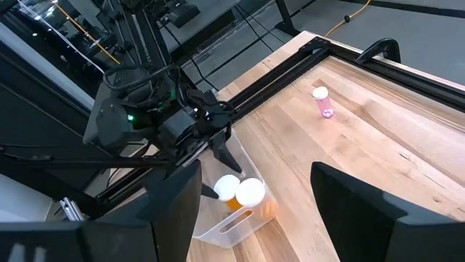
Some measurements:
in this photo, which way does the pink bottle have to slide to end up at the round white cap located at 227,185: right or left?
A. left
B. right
A
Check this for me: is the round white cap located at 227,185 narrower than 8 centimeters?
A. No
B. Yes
B
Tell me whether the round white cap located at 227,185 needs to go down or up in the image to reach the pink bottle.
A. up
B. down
A
